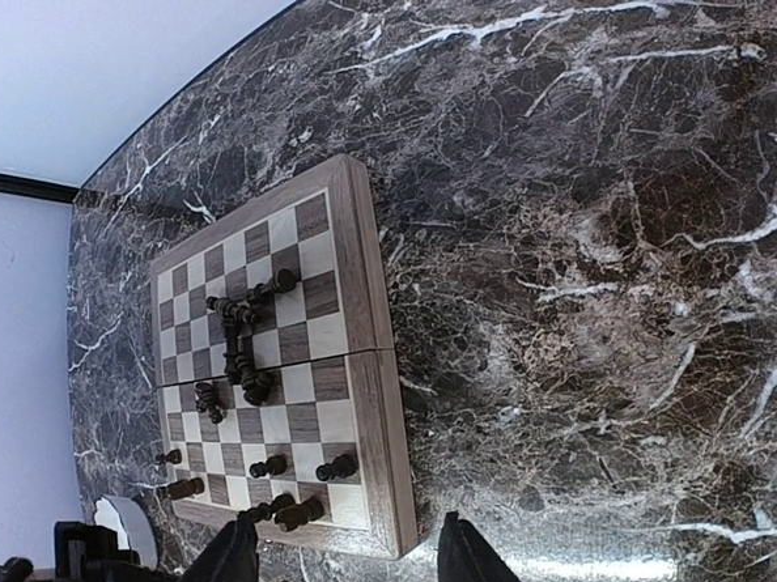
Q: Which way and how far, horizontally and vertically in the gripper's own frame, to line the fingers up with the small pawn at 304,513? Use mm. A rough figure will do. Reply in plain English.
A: Move 30 mm left and 163 mm down.
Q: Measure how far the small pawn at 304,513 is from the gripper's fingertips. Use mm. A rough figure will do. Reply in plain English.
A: Around 217 mm, I'd say.
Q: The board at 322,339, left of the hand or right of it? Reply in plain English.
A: Left, that's it.
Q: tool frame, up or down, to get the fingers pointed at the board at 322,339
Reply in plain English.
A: You'd move down.
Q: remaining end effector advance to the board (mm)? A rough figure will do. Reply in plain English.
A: 211 mm or so.
